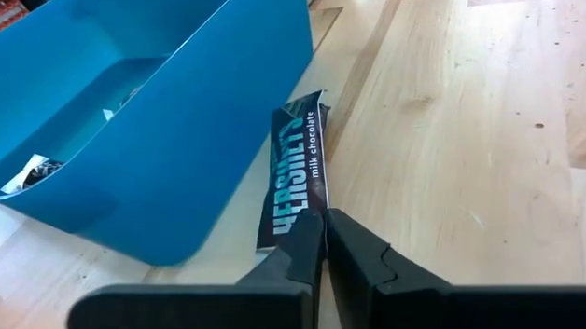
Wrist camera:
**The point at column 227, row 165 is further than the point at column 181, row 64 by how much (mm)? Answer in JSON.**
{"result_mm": 34}

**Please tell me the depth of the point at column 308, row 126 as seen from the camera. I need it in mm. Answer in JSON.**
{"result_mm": 130}

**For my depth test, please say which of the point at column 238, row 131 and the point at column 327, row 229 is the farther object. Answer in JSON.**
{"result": "point at column 238, row 131"}

